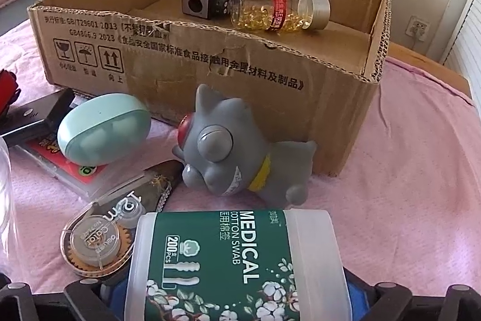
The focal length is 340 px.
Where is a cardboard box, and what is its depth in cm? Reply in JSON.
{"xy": [112, 32], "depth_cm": 18.1}
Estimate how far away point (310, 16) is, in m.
0.286
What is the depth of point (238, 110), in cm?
15.9
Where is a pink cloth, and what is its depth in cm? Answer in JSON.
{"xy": [413, 207], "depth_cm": 20.5}
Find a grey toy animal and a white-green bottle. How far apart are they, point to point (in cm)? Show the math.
Grey toy animal: at (227, 156), depth ≈ 15.7 cm
White-green bottle: at (264, 288), depth ≈ 10.7 cm
Gap across the image ≈ 5.0 cm
Depth gap = 15.7 - 10.7 = 5.0 cm
Distance = √(gap across the image² + depth gap²) = √(5.0² + 5.0²) = 7.1 cm
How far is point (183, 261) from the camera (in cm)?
11.1
